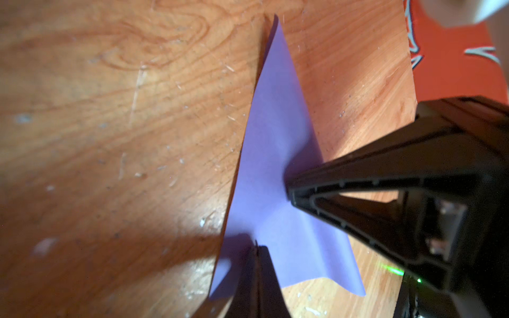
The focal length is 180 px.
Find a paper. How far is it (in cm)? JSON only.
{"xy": [272, 131], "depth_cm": 10.6}
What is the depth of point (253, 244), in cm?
9.6
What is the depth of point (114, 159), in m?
0.061
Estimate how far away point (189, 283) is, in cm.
7.5
